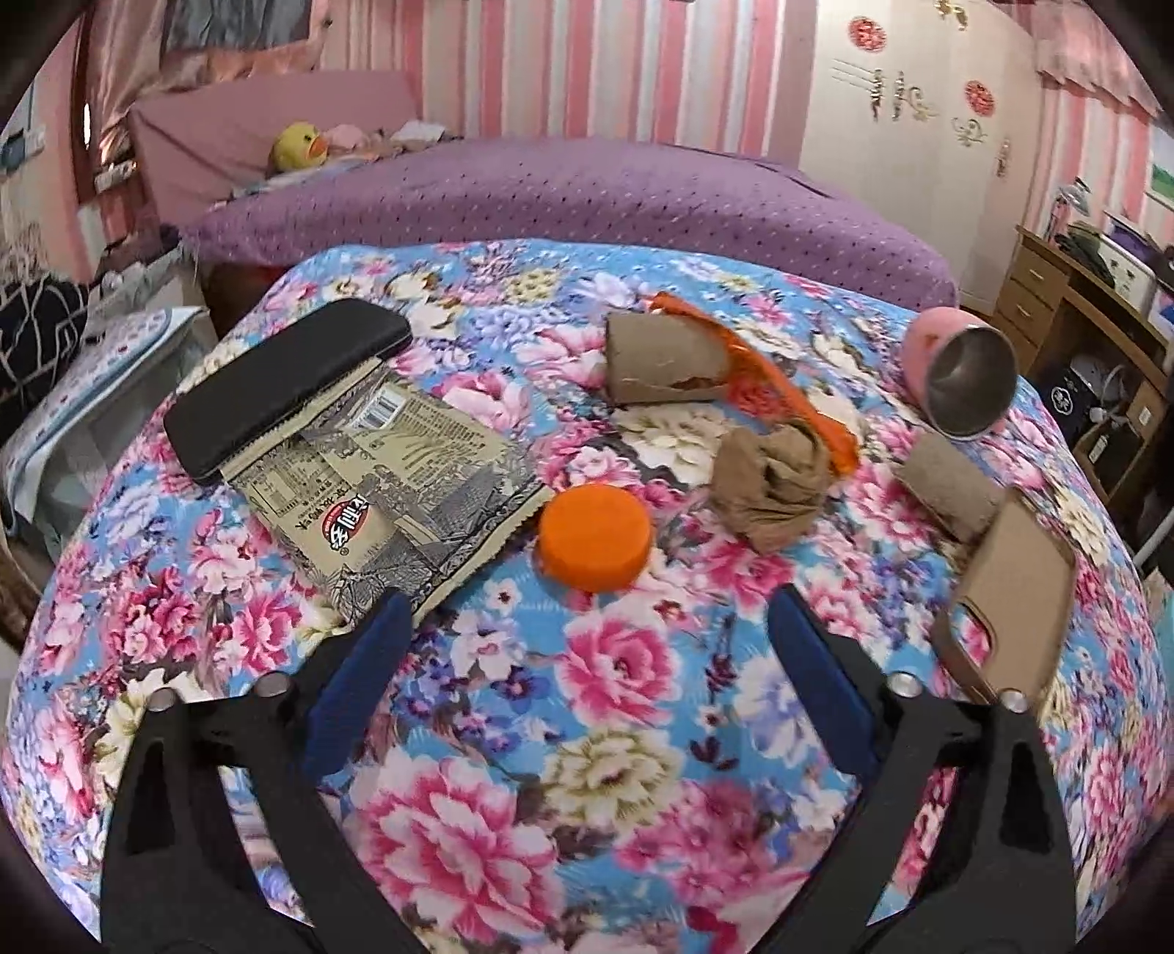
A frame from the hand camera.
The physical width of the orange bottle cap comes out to 4.0 centimetres.
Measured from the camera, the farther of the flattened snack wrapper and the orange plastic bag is the orange plastic bag.
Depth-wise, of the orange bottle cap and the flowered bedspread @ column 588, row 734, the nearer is the flowered bedspread.
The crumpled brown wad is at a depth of 15.3 centimetres.
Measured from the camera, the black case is 19.5 centimetres away.
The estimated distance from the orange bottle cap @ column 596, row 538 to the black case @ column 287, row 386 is 17.6 centimetres.
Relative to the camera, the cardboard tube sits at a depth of 20.0 centimetres.
